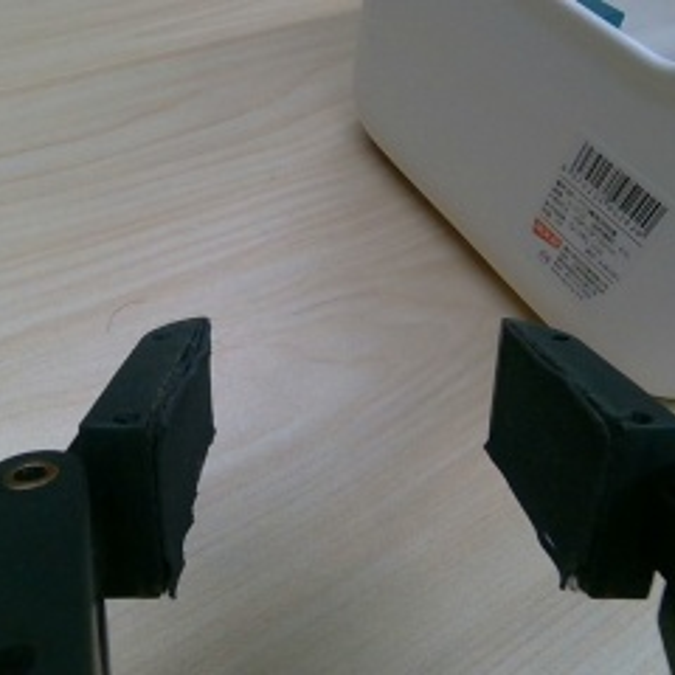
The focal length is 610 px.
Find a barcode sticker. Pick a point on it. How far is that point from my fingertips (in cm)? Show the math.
Where the fingertips would meet: pixel (355, 378), depth ≈ 11.4 cm
Barcode sticker: pixel (600, 217), depth ≈ 14.3 cm
Forward = object depth - fingertip depth = 14.3 - 11.4 = 2.9 cm
Right of the fingertips ≈ 6.0 cm
Down from the fingertips ≈ -3.6 cm
Distance = sqrt(forward^2 + right^2 + down^2) = sqrt(2.9^2 + 6.0^2 + (-3.6)^2) = 7.6 cm
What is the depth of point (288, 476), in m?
0.16
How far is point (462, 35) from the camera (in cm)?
15.9
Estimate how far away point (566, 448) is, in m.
0.08
